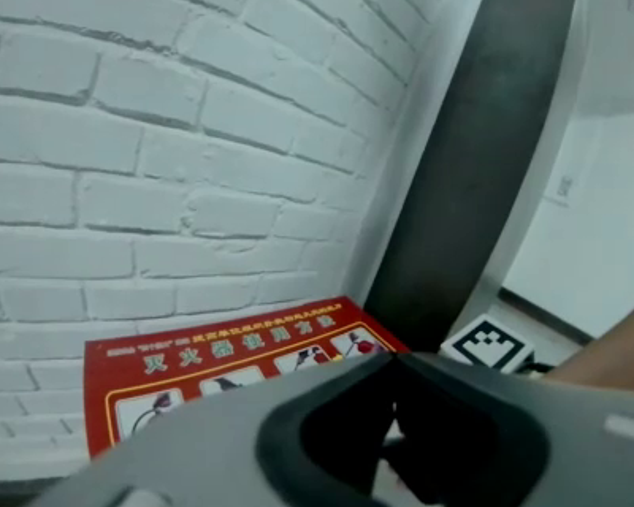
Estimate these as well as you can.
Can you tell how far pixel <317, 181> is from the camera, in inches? Roughly 14.2 inches from the viewpoint.
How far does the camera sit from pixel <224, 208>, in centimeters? Its depth is about 30.5 centimeters.
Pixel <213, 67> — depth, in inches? I'd say 8.5 inches.
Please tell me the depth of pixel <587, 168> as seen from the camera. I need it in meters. 1.357 meters from the camera.
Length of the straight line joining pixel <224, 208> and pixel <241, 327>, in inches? The distance is about 5.9 inches.
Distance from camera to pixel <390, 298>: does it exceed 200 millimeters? Yes
